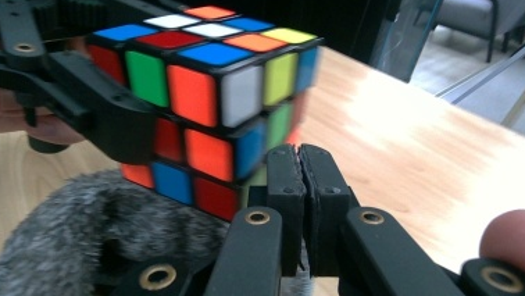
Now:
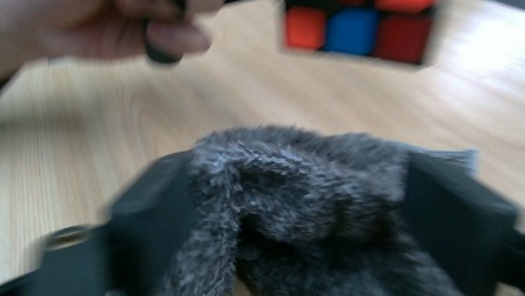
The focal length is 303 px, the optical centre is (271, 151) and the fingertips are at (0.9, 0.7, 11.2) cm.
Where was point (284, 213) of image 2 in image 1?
[139, 235]
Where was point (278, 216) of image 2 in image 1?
[134, 238]
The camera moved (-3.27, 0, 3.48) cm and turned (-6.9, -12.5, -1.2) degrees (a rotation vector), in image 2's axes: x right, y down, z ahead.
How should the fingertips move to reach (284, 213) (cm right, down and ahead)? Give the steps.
Match in image 1: (139, 235)
Lens distortion: small
With the camera's turn undone = (139, 235) rotated by (6.9, 12.5, 1.2) degrees = (213, 191)
Shift in x = 213 − 284 = -71 px
Pixels from centre = 213 − 271 = -58 px
Depth = (focal length × move right − pixels from centre × move ahead) ÷ shift = (303 × (-3.27) − (-58) × 3.48) ÷ (-71) = (-990.81 − (-201.84)) ÷ (-71) = -788.97 ÷ (-71) = 11.1 cm
Right of the camera = (x − centre x) × depth ÷ focal length = (284 − 271) × 11.1 ÷ 303 = 0.5 cm
Down from the camera = (y − centre y) × depth ÷ focal length = (213 − 151) × 11.1 ÷ 303 = 2.3 cm
From the fingertips = (right, down, depth) − fingertips = (0.5, 2.3, 11.1) − (0.9, 0.7, 11.2) = (-0.4, 1.6, -0.1) cm
Between the fingers? maybe
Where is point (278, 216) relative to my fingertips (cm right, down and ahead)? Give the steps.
Match in image 1: (134, 238)
Lens distortion: small
With the camera's turn undone = (134, 238) rotated by (6.9, 12.5, 1.2) degrees = (209, 193)
Shift in x = 209 − 278 = -69 px
Pixels from centre = 209 − 271 = -62 px
Depth = (focal length × move right − pixels from centre × move ahead) ÷ shift = (303 × (-3.27) − (-62) × 3.48) ÷ (-69) = (-990.81 − (-215.76)) ÷ (-69) = -775.05 ÷ (-69) = 11.2 cm
Right of the camera = (x − centre x) × depth ÷ focal length = (278 − 271) × 11.2 ÷ 303 = 0.3 cm
Down from the camera = (y − centre y) × depth ÷ focal length = (216 − 151) × 11.2 ÷ 303 = 2.4 cm
From the fingertips = (right, down, depth) − fingertips = (0.3, 2.4, 11.2) − (0.9, 0.7, 11.2) = (-0.6, 1.7, 0.0) cm
Between the fingers? maybe
